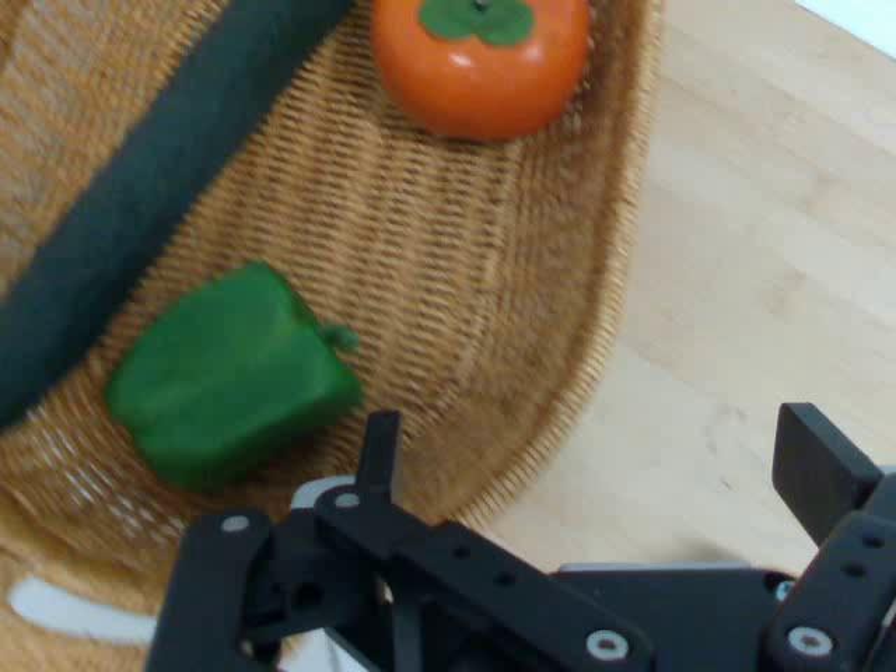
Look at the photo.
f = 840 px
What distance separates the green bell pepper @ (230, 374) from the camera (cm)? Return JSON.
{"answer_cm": 28.7}
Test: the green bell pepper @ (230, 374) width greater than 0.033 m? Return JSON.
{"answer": true}
